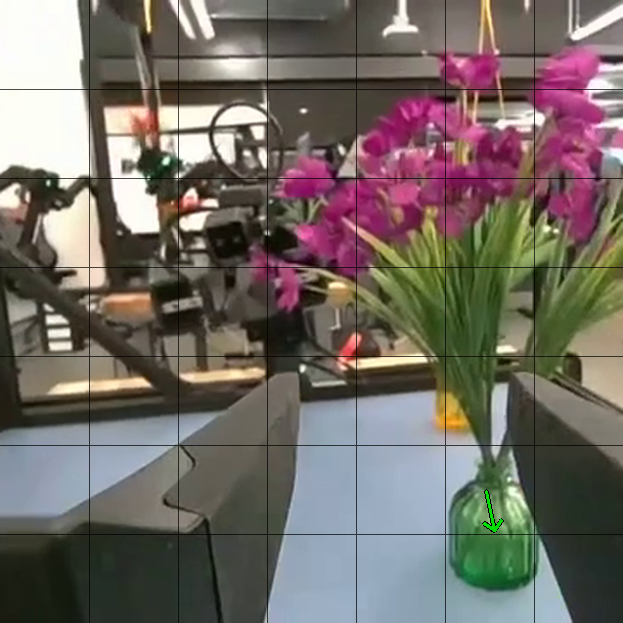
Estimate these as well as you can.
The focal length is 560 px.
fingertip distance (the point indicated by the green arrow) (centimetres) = 30.6
